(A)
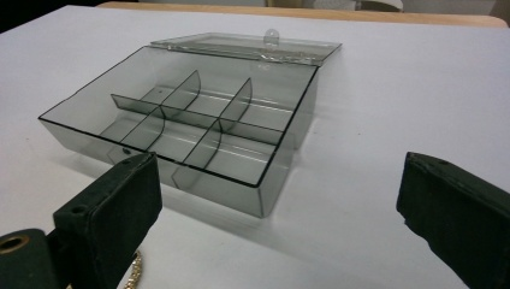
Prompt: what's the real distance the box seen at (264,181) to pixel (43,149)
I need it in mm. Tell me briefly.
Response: They're about 222 millimeters apart.

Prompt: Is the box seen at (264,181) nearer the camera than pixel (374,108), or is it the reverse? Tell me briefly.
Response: The box seen at (264,181), I think.

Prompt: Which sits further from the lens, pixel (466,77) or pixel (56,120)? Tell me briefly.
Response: Pixel (466,77) is deeper.

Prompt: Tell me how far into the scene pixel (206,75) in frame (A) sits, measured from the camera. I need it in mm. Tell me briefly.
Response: It's 259 millimeters away.

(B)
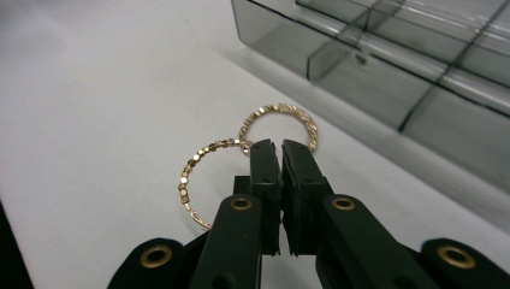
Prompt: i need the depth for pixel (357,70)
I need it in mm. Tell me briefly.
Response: Roughly 123 millimeters.

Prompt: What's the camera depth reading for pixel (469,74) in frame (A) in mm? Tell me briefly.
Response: Approximately 253 millimeters.

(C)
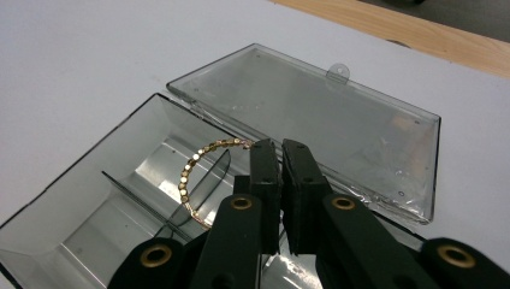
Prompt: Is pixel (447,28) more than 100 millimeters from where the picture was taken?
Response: yes

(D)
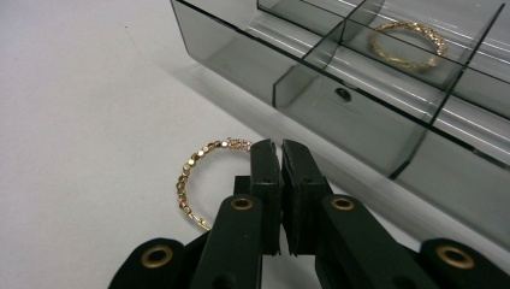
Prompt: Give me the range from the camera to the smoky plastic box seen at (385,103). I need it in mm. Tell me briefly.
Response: Maybe 80 millimeters.

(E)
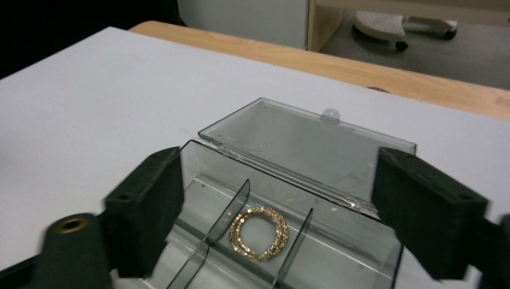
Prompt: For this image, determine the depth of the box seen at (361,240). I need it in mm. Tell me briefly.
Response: Estimated at 201 millimeters.

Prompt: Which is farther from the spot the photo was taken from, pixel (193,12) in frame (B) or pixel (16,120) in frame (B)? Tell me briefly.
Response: That's pixel (193,12) in frame (B).

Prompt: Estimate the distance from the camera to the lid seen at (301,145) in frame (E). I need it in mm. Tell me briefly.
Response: Estimated at 277 millimeters.

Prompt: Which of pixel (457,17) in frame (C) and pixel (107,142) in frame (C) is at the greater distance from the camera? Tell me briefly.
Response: Pixel (457,17) in frame (C), it's more distant.

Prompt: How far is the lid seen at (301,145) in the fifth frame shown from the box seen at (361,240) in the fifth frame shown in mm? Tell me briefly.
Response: Approximately 111 millimeters.

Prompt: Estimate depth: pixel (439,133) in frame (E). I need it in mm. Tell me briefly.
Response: 279 millimeters.

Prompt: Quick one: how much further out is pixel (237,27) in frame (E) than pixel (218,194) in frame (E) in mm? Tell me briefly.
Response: 1334 millimeters farther.

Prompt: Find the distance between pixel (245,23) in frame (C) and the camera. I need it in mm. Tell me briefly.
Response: Somewhere near 301 millimeters.

